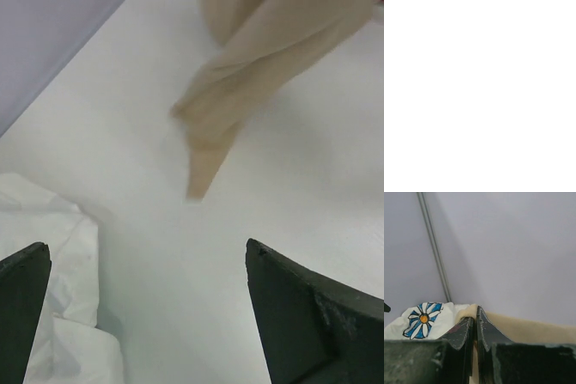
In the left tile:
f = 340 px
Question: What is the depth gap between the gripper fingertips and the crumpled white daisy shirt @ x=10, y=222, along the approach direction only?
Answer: Approx. 22.4 cm.

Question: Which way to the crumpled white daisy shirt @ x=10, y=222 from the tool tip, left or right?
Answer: Left for the crumpled white daisy shirt @ x=10, y=222.

